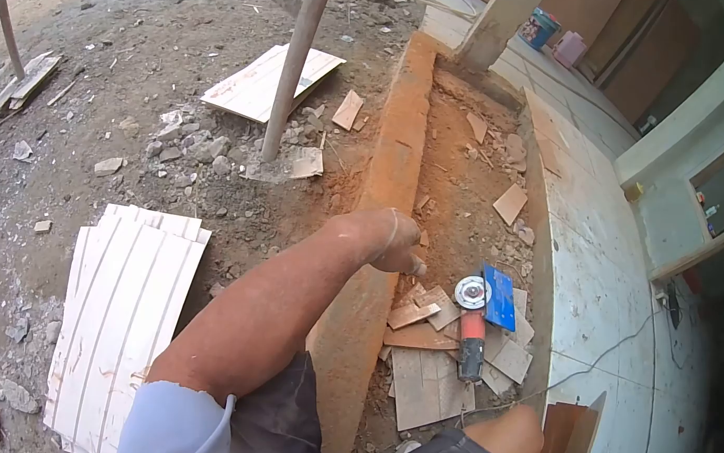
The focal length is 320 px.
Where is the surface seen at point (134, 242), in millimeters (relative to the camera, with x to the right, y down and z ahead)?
(-469, 23, 547)

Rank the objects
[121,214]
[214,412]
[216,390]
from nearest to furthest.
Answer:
[214,412] < [216,390] < [121,214]

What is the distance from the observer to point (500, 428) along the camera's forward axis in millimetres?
401

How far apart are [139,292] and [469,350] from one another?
29.09 inches

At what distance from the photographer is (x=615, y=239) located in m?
1.23

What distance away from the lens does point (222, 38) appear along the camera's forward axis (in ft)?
3.79

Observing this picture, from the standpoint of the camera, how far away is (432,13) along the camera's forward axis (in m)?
1.77

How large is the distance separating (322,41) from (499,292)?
127.3cm

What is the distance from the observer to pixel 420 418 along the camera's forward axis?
68.3 centimetres

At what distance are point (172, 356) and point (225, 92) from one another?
897mm

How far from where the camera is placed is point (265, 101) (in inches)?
34.34

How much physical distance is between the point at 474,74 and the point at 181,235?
149.0cm

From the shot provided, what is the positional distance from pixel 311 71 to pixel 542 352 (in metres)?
1.17

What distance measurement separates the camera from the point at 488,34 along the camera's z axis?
4.130 ft

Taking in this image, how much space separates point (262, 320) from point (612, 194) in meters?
2.02

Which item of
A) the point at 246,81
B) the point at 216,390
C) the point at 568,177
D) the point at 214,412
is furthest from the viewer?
the point at 568,177

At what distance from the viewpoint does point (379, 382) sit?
0.69 meters

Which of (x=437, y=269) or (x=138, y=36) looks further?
(x=138, y=36)

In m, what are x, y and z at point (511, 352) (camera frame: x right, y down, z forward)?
(0.447, 0.355, 0.821)

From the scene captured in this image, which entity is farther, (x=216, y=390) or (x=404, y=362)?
(x=404, y=362)

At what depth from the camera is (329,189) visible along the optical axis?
2.874 feet

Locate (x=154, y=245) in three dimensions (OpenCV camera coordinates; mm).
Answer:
(-418, 31, 556)

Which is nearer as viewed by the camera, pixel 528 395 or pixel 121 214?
pixel 121 214
